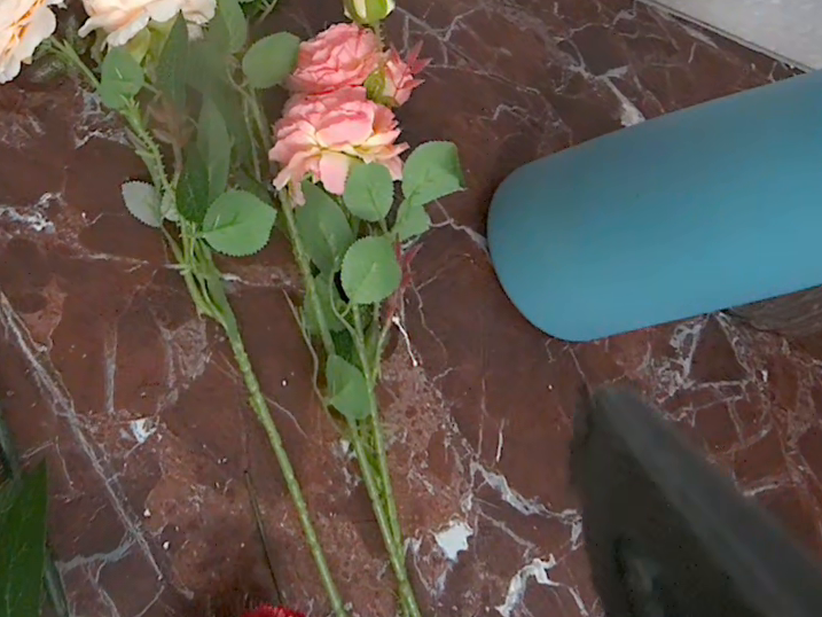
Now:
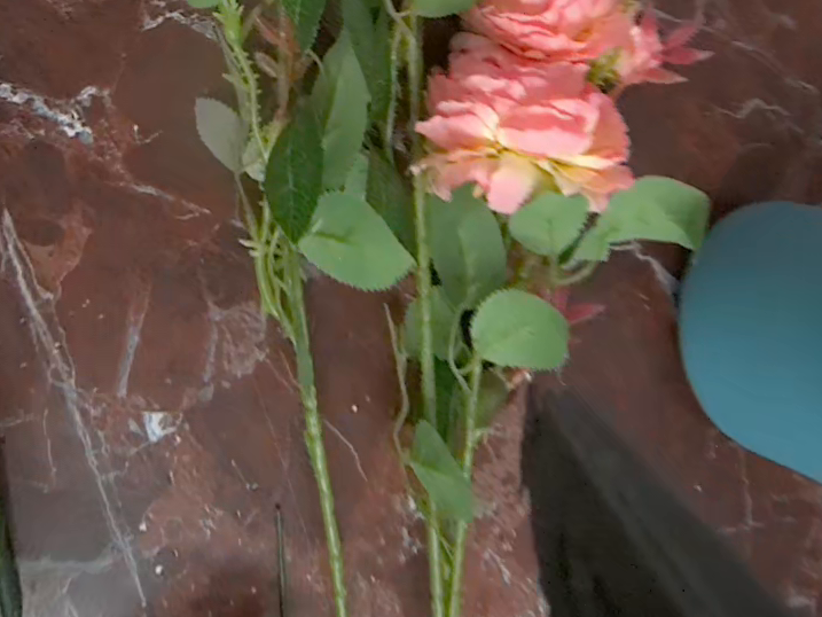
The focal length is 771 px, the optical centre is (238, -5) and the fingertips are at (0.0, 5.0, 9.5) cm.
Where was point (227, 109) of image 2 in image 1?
[144, 184]
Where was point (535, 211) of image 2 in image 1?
[356, 184]
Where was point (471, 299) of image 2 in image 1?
[337, 264]
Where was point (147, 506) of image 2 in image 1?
[147, 495]
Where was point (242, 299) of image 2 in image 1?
[184, 320]
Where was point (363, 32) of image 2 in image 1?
[221, 100]
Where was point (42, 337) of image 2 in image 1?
[44, 381]
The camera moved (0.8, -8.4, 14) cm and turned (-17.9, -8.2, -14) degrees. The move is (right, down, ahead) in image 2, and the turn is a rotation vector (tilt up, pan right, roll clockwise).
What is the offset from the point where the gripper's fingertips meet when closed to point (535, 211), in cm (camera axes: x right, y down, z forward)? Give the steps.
In image 1: (356, 184)
Lens distortion: small
Without the rotation = (356, 184) rotated by (17.9, 8.2, 14) degrees = (446, -21)
Disparity in y = -21 - 211 = -232 px
Pixels from centre = -21 - (-5) = -16 px
Depth = (focal length * move down - pixels from centre * move ahead) / disparity = (771 * (-8.4) - (-16) * 14) / (-232) = (-6476.4 - (-224)) / (-232) = -6252.4 / (-232) = 26.9 cm
Right of the camera: about 10.4 cm
Down from the camera: about 7.1 cm
From the fingertips = (right, down, depth) - fingertips = (10.4, 7.1, 26.9) - (0.0, 5.0, 9.5) = (10.4, 2.1, 17.4) cm
Between the fingers? no
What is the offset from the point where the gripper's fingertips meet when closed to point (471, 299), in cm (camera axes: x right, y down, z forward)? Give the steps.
In image 1: (337, 264)
Lens distortion: small
Without the rotation = (337, 264) rotated by (17.9, 8.2, 14) degrees = (405, 46)
Disparity in y = 46 - 299 = -253 px
Pixels from centre = 46 - (-5) = 51 px
Depth = (focal length * move down - pixels from centre * move ahead) / disparity = (771 * (-8.4) - 51 * 14) / (-253) = (-6476.4 - 714) / (-253) = -7190.4 / (-253) = 28.4 cm
Right of the camera: about 8.6 cm
Down from the camera: about 10.5 cm
From the fingertips = (right, down, depth) - fingertips = (8.6, 10.5, 28.4) - (0.0, 5.0, 9.5) = (8.6, 5.5, 18.9) cm
Between the fingers? no
